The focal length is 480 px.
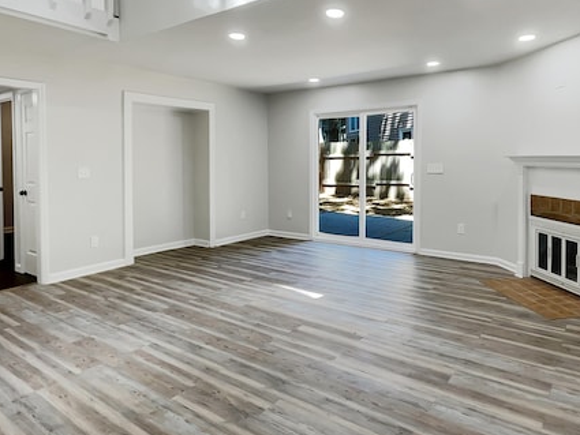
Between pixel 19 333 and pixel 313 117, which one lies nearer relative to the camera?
pixel 19 333

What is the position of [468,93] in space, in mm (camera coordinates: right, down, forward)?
(2262, -1561, 5974)

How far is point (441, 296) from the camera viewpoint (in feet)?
14.6

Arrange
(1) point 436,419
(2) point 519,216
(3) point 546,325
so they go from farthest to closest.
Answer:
(2) point 519,216
(3) point 546,325
(1) point 436,419

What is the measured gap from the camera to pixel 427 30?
14.1ft

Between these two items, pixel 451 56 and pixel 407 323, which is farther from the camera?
pixel 451 56

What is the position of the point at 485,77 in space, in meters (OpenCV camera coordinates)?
(2.40, -1.72, 5.80)

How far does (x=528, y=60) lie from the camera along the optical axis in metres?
5.11

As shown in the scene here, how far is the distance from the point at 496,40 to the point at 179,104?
13.5 ft

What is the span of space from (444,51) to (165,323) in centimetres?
388

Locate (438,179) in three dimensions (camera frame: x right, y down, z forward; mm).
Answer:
(2011, -511, 6341)

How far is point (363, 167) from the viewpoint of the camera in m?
7.32

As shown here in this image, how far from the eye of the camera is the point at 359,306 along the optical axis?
4.20 metres

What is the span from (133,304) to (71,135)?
2.24 meters

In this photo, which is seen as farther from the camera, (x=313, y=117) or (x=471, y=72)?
(x=313, y=117)

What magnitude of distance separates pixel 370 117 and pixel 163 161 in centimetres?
314

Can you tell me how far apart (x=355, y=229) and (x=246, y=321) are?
4051 mm

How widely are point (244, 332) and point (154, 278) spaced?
2142mm

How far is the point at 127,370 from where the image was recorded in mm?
2963

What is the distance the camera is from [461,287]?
15.6ft

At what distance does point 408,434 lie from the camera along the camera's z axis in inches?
83.9

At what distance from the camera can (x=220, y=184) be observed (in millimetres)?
7464

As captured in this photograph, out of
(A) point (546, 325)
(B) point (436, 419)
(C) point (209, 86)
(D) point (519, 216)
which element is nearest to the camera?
(B) point (436, 419)
